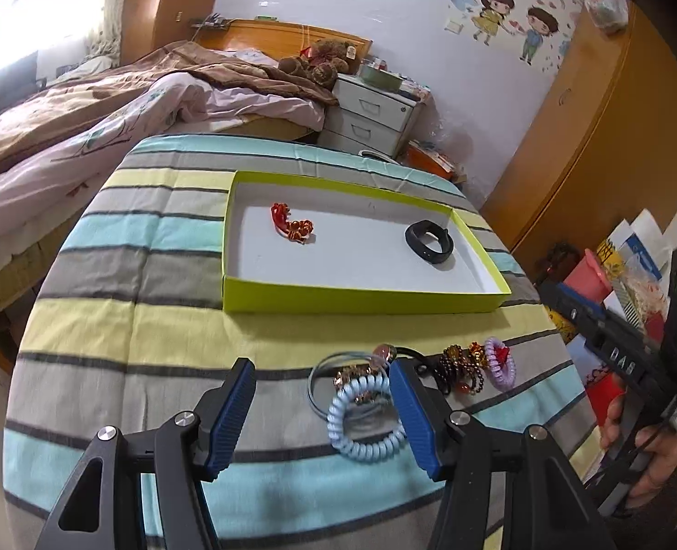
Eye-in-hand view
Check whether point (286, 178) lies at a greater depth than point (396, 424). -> Yes
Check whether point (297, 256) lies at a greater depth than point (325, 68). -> No
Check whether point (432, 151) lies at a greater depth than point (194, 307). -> Yes
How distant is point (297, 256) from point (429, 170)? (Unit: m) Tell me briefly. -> Around 1.434 metres.
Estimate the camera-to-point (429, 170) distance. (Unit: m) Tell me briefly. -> Roughly 1.439 metres.
